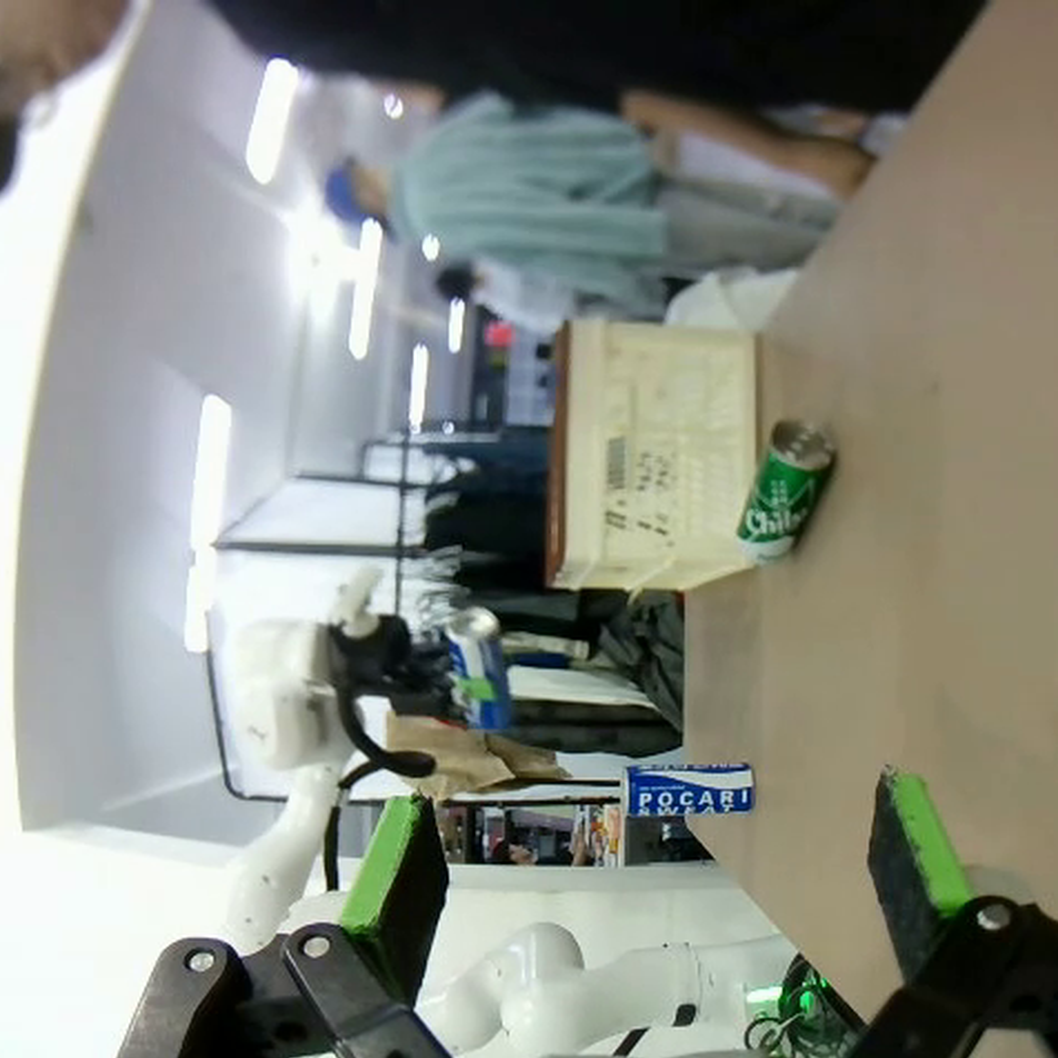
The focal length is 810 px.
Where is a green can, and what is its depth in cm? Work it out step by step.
Pixel: (796, 465)
Opposite edges: (753, 482), (816, 504)
Apparent span = √((816 − 753)² + (504 − 482)²) = 67 px
True span ≈ 5.4 cm
Depth = focal length × true span ÷ apparent span = 810 × 5.4 ÷ 67 = 65.3 cm
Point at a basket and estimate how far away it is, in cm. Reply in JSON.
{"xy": [659, 398], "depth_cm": 81.0}
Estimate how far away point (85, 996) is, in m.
1.509
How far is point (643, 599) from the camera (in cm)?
197.0
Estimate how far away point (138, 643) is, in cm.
250.3
